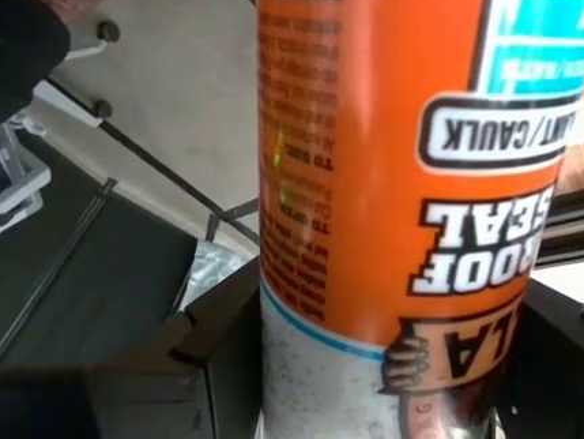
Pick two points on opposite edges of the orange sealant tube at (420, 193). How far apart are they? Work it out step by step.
True span ≈ 4.3 cm
Edges: (260, 193), (552, 193)
Apparent span = 552 - 260 = 292 px
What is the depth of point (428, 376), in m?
0.07
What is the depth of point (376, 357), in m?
0.06
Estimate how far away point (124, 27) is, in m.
1.34
